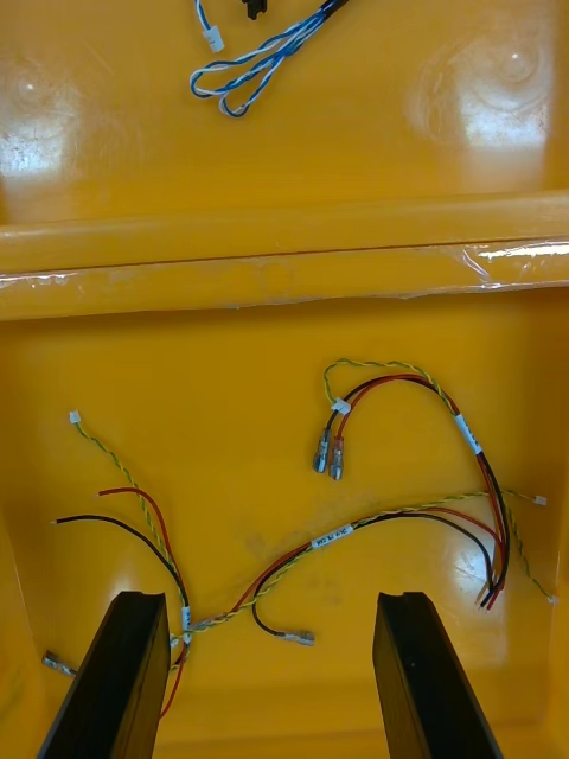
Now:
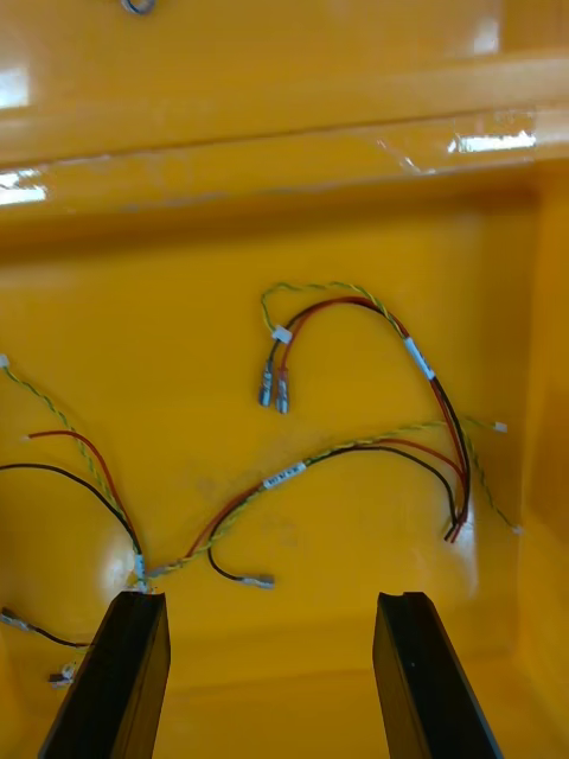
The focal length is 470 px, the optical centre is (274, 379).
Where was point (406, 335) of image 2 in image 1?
[456, 411]
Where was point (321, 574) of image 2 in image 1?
[360, 633]
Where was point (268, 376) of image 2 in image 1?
[324, 444]
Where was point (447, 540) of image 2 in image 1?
[483, 606]
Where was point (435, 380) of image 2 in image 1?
[482, 454]
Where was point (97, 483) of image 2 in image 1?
[153, 536]
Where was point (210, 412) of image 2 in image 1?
[267, 474]
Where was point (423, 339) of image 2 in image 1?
[473, 417]
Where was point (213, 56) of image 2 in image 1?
[298, 156]
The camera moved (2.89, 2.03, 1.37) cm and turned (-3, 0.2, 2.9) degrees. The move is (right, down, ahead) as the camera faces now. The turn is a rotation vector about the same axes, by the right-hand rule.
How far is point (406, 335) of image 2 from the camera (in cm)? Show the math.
In image 1: (456, 411)
Lens distortion: small
Corrected for the turn = (456, 411) rotated by (3, -0.2, -2.9) degrees = (455, 377)
Shift in x = 455 − 406 = 49 px
Pixels from centre = 455 − 274 = 181 px
Depth = (focal length × move right − pixels from centre × move ahead) / shift = (470 × 2.89 − 181 × 1.37) / 49 = (1358.3 − 247.97) / 49 = 1110.33 / 49 = 22.7 cm
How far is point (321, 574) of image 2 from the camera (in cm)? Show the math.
In image 1: (360, 633)
Lens distortion: small
Corrected for the turn = (360, 633) rotated by (3, -0.2, -2.9) degrees = (368, 597)
Shift in x = 368 − 321 = 47 px
Pixels from centre = 368 − 274 = 94 px
Depth = (focal length × move right − pixels from centre × move ahead) / shift = (470 × 2.89 − 94 × 1.37) / 47 = (1358.3 − 128.78) / 47 = 1229.52 / 47 = 26.2 cm
